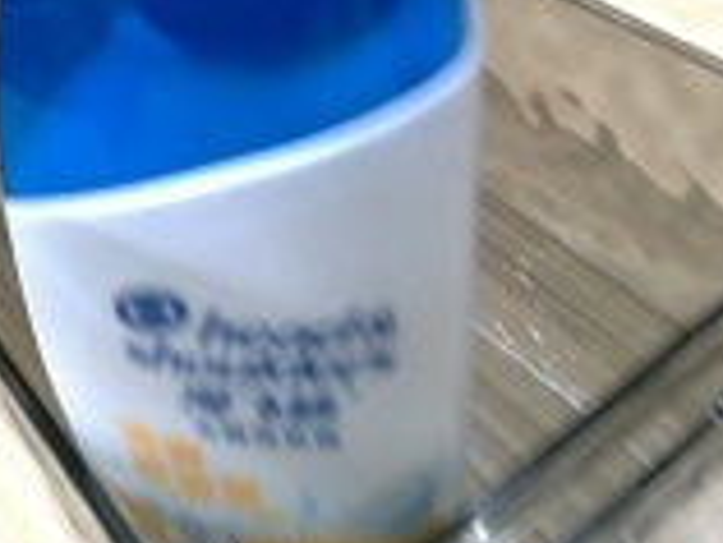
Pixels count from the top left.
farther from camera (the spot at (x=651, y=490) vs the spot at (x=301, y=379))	the spot at (x=651, y=490)
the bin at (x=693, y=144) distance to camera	24.5 centimetres
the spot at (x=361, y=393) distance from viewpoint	12.4 centimetres
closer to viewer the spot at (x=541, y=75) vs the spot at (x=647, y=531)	the spot at (x=647, y=531)
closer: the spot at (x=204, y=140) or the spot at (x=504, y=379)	the spot at (x=204, y=140)
